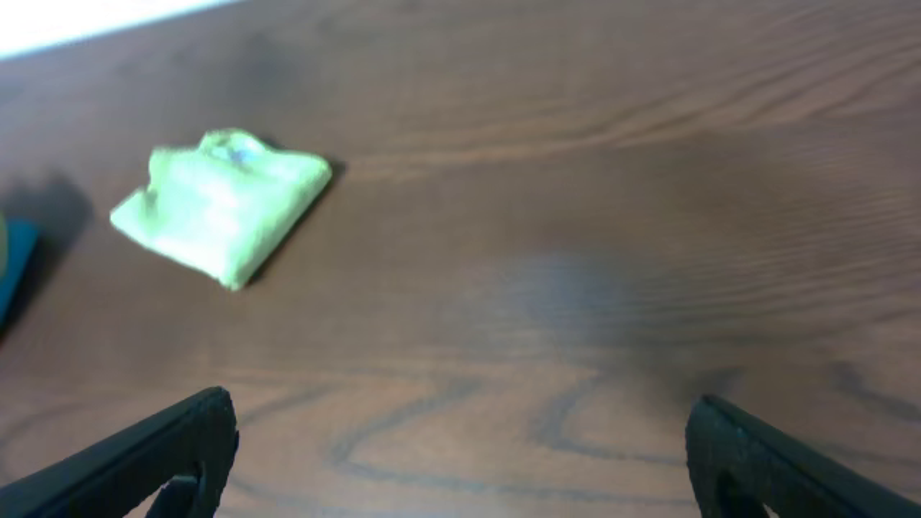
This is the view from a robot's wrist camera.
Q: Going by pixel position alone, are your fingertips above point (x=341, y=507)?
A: yes
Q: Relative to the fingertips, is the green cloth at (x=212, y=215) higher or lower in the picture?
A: higher
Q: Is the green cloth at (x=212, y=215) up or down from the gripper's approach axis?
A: down
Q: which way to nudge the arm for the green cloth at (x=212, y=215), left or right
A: left
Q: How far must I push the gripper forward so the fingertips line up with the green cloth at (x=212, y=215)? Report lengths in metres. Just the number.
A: 0.286
